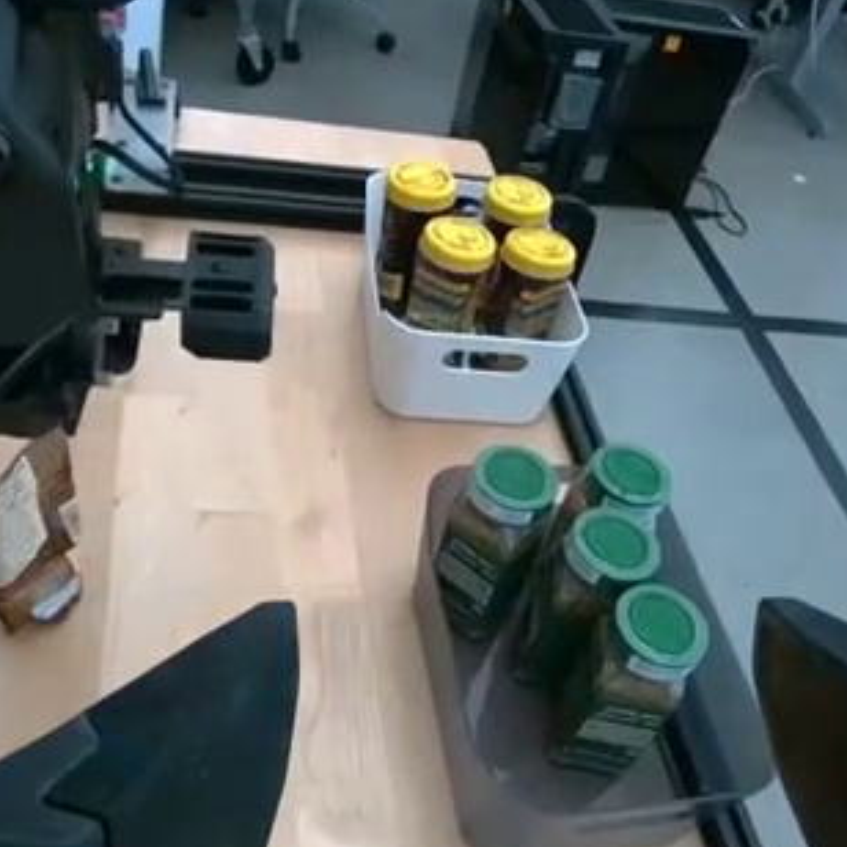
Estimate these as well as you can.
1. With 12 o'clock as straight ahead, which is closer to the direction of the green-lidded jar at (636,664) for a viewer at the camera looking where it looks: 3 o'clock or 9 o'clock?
3 o'clock
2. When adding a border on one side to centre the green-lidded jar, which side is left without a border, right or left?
left
